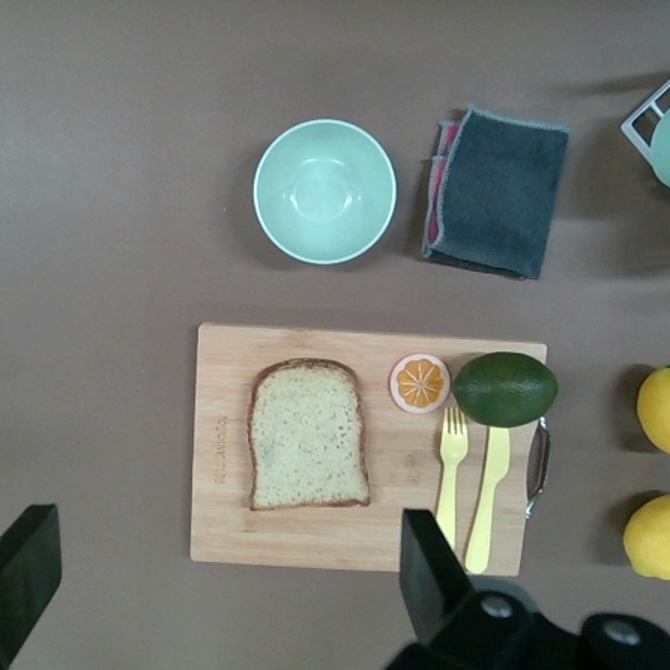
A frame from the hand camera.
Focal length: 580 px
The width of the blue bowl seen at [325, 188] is 12 centimeters.
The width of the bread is 11 centimeters.
